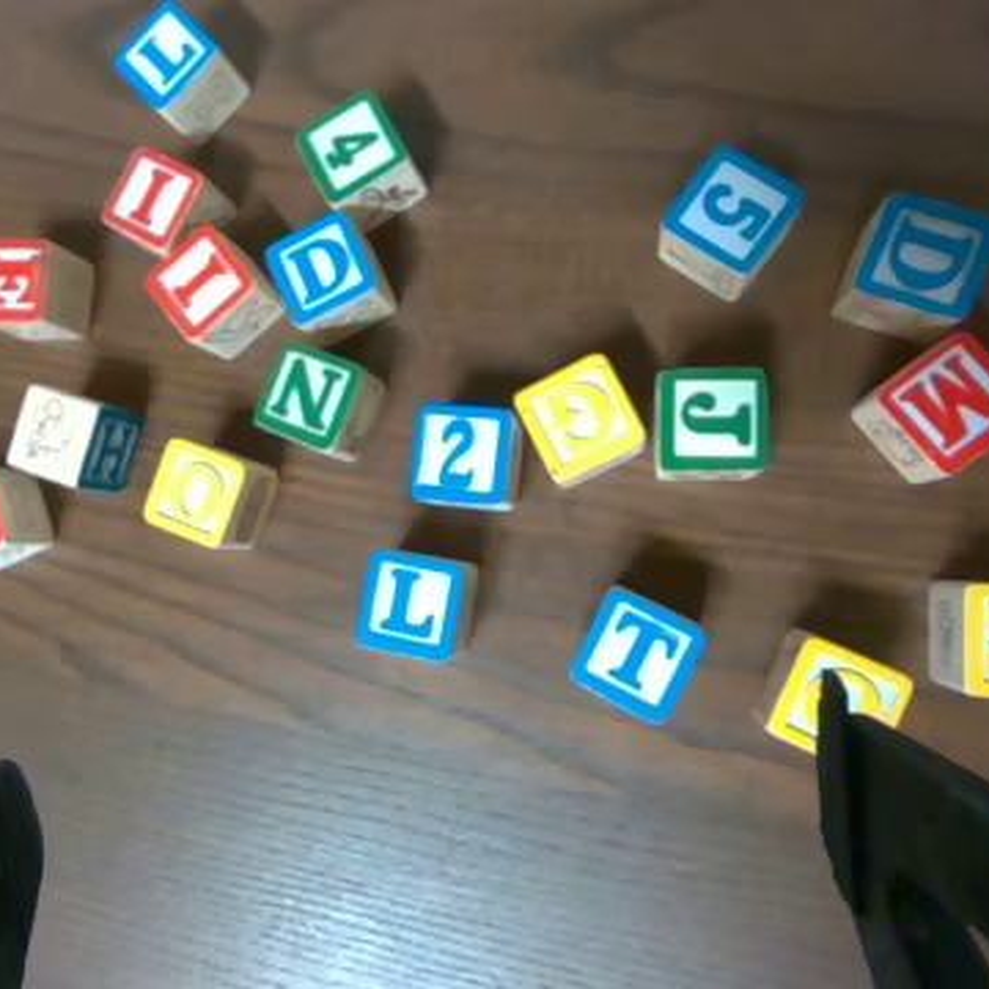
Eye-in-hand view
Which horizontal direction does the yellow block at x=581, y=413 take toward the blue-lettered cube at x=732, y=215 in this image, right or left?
right
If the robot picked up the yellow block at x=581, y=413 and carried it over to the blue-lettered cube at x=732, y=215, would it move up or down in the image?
up
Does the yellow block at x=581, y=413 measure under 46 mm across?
Yes
